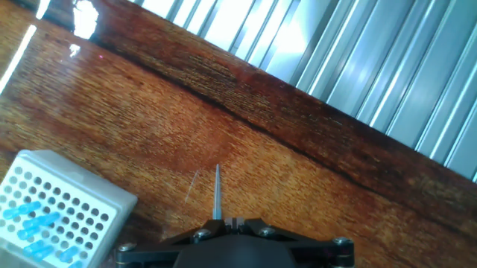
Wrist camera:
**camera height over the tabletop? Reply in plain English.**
The camera is 38.6 centimeters above the tabletop.

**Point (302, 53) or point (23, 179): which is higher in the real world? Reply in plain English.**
The one that's higher is point (23, 179).

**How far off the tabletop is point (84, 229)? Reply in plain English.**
Point (84, 229) is 5.0 centimeters above the tabletop.

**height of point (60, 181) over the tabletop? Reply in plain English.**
Point (60, 181) is 5.6 centimeters above the tabletop.

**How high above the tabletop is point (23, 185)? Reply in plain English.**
Measured up from the tabletop, point (23, 185) is at 5.3 centimeters.

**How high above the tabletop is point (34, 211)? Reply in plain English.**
Measured up from the tabletop, point (34, 211) is at 5.5 centimeters.

